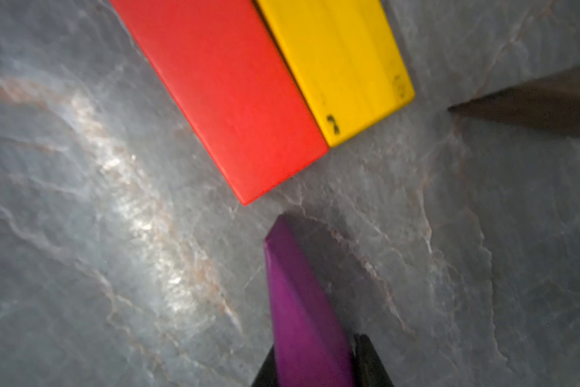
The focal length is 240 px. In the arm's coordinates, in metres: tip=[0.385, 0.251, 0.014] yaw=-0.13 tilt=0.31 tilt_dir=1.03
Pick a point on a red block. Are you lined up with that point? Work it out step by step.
Red block: at (204, 41)
Spot straight below the gripper: (319, 353)
Gap right in the image: about -0.031 m
Gap up in the image: about 0.096 m
Image right, in the arm's axes = (cos(yaw), sin(yaw)) = (cos(-0.13), sin(-0.13)) = (0.992, -0.130)
Image up, in the arm's axes = (-sin(yaw), cos(yaw)) = (0.130, 0.992)
Move = gap right * image right + gap up * image up = -0.031 * (0.992, -0.130) + 0.096 * (0.130, 0.992) = (-0.018, 0.099) m
New position = tip + move = (0.385, 0.251) + (-0.018, 0.099) = (0.367, 0.350) m
Distance to move = sqrt((-0.018)^2 + 0.099^2) = 0.101 m
Lined up (within 0.02 m)? 0.101 >= 0.02, so no
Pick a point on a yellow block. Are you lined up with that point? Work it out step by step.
Yellow block: at (337, 44)
Spot straight below the gripper: (319, 353)
Gap right in the image: about 0.003 m
Gap up in the image: about 0.097 m
Image right, in the arm's axes = (cos(yaw), sin(yaw)) = (cos(-0.13), sin(-0.13)) = (0.992, -0.130)
Image up, in the arm's axes = (-sin(yaw), cos(yaw)) = (0.130, 0.992)
Move = gap right * image right + gap up * image up = 0.003 * (0.992, -0.130) + 0.097 * (0.130, 0.992) = (0.016, 0.096) m
New position = tip + move = (0.385, 0.251) + (0.016, 0.096) = (0.401, 0.347) m
Distance to move = sqrt(0.016^2 + 0.096^2) = 0.097 m
Lined up (within 0.02 m)? 0.097 >= 0.02, so no
